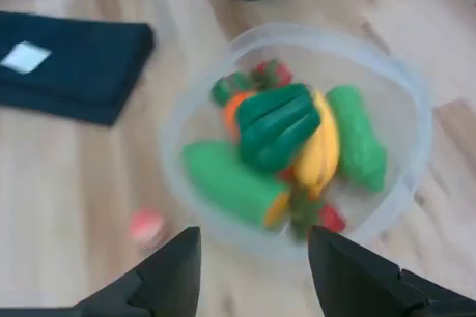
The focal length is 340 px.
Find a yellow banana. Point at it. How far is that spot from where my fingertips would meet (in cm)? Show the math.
Where the fingertips would meet: pixel (257, 239), depth ≈ 10.9 cm
Yellow banana: pixel (316, 164), depth ≈ 22.8 cm
Forward = object depth - fingertip depth = 22.8 - 10.9 = 11.9 cm
Right of the fingertips ≈ 5.2 cm
Down from the fingertips ≈ -3.0 cm
Distance = √(forward² + right² + down²) = √(11.9² + 5.2² + (-3.0)²) = 13.3 cm
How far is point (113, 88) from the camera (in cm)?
33.5
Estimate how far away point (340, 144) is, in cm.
23.7
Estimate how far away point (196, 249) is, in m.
0.091
